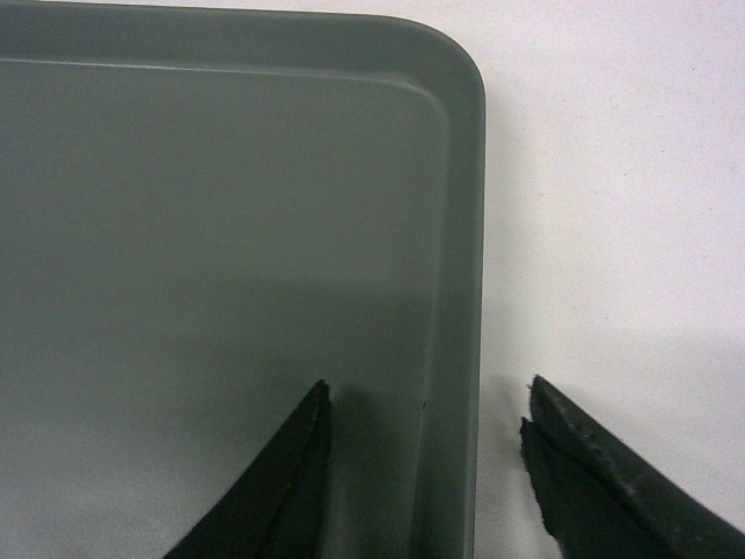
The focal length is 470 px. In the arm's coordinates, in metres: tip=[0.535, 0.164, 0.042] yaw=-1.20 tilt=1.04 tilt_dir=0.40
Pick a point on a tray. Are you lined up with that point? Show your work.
Tray: pixel (211, 210)
Going straight down, the gripper lands at: (422, 397)
Offset right in the image: about -0.057 m
Offset up in the image: about 0.052 m
Image right, in the arm's axes = (cos(yaw), sin(yaw)) = (cos(-1.20), sin(-1.20)) = (0.362, -0.932)
Image up, in the arm's axes = (-sin(yaw), cos(yaw)) = (0.932, 0.362)
Move = offset right * image right + offset up * image up = -0.057 * (0.362, -0.932) + 0.052 * (0.932, 0.362) = (0.028, 0.072) m
New position = tip + move = (0.535, 0.164) + (0.028, 0.072) = (0.563, 0.236) m
Distance to move = sqrt(0.028^2 + 0.072^2) = 0.077 m
Lined up (within 0.02 m)? 0.077 >= 0.02, so no
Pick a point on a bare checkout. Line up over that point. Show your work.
Bare checkout: pixel (617, 175)
Going straight down, the gripper lands at: (422, 397)
Offset right in the image: about 0.060 m
Offset up in the image: about 0.068 m
Image right, in the arm's axes = (cos(yaw), sin(yaw)) = (cos(-1.20), sin(-1.20)) = (0.362, -0.932)
Image up, in the arm's axes = (-sin(yaw), cos(yaw)) = (0.932, 0.362)
Move = offset right * image right + offset up * image up = 0.060 * (0.362, -0.932) + 0.068 * (0.932, 0.362) = (0.085, -0.031) m
New position = tip + move = (0.535, 0.164) + (0.085, -0.031) = (0.620, 0.133) m
Distance to move = sqrt(0.085^2 + (-0.031)^2) = 0.090 m
Already lined up (within 0.02 m)? 0.090 >= 0.02, so no
